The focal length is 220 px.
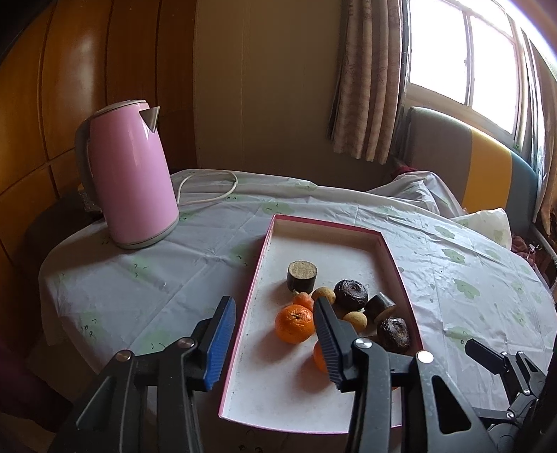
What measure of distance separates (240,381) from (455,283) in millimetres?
378

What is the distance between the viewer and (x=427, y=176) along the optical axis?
730 millimetres

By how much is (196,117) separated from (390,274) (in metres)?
1.717

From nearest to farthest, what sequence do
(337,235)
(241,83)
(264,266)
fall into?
(264,266) → (337,235) → (241,83)

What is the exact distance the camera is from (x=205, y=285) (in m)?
0.258

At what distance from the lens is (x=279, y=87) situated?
3.888ft

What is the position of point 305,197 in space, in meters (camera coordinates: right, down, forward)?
(0.061, -0.065, 0.481)

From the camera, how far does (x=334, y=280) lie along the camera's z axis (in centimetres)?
27.8

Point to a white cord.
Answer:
[233,184]

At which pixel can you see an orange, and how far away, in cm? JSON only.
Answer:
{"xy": [294, 324], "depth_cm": 18.3}

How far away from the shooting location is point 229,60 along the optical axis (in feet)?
3.822

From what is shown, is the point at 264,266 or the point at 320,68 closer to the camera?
the point at 264,266

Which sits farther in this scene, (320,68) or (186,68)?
(186,68)

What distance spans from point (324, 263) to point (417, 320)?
160 mm

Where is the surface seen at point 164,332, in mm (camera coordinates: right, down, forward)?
(-126, 114, 194)

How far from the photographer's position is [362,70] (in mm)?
815

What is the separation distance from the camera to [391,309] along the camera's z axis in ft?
0.688

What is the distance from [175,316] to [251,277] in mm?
111

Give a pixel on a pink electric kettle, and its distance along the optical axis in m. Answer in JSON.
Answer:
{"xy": [132, 177], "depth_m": 0.268}

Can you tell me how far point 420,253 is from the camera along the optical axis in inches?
13.76
